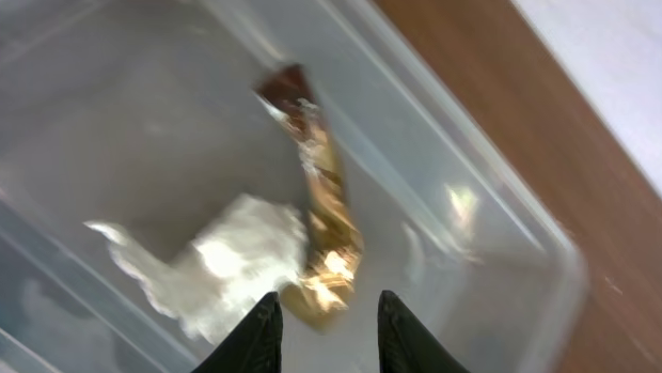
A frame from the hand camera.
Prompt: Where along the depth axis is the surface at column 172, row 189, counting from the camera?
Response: approx. 21.7 centimeters

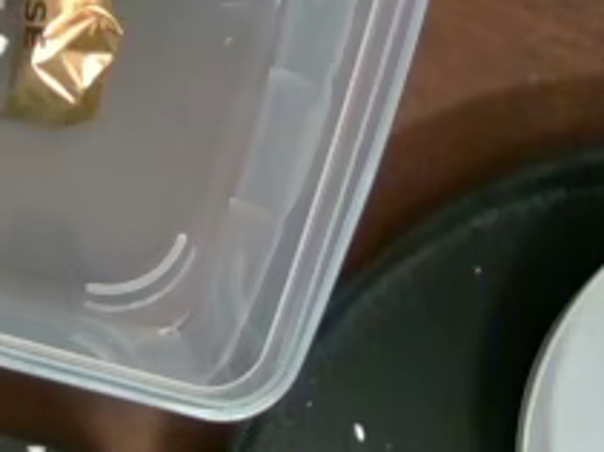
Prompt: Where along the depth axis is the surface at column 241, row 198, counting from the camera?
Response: approx. 33.3 centimeters

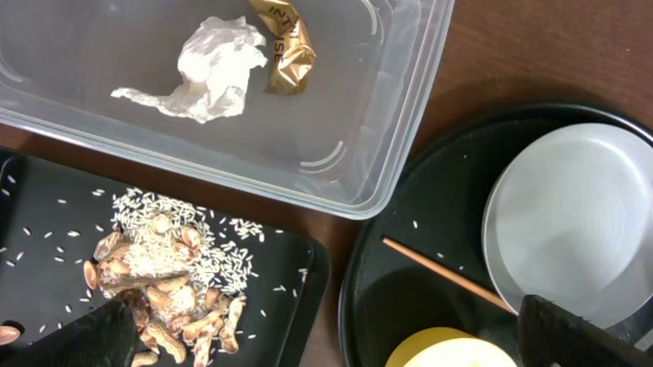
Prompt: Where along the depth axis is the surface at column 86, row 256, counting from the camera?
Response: approx. 31.2 centimeters

